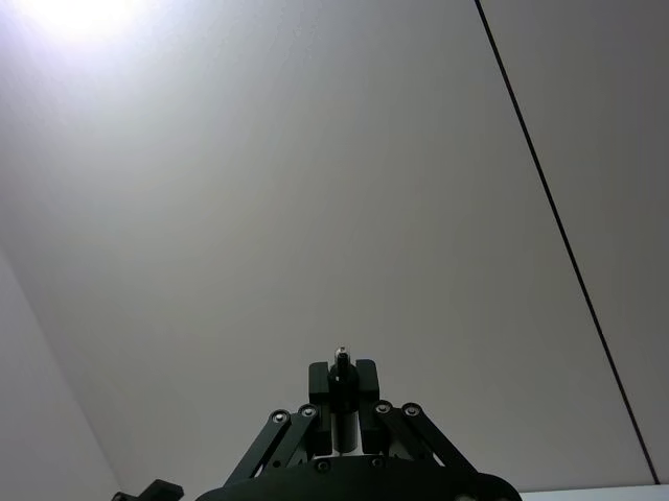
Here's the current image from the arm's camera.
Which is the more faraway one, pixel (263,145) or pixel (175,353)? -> Pixel (175,353)
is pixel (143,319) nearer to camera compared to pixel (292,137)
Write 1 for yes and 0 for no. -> 0
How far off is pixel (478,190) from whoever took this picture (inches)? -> Approximately 18.7 inches
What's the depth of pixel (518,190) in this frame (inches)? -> Approximately 18.1 inches
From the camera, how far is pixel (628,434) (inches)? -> Approximately 18.8 inches
